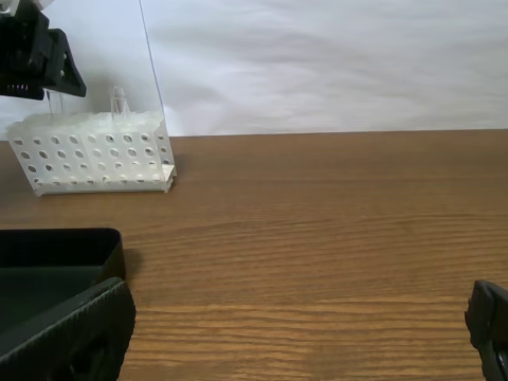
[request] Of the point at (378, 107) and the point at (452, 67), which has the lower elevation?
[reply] The point at (378, 107)
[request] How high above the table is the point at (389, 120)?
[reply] Roughly 0.021 meters
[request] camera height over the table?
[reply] Roughly 0.250 meters
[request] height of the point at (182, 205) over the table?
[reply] Roughly 0.000 meters
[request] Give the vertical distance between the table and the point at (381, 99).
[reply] Roughly 0.060 meters
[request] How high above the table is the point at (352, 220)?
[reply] Roughly 0.000 meters
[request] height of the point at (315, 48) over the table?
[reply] Roughly 0.145 meters
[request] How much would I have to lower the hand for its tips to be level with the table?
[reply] Roughly 0.170 meters
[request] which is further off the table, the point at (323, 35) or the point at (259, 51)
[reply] The point at (323, 35)
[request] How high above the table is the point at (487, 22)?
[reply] Roughly 0.181 meters
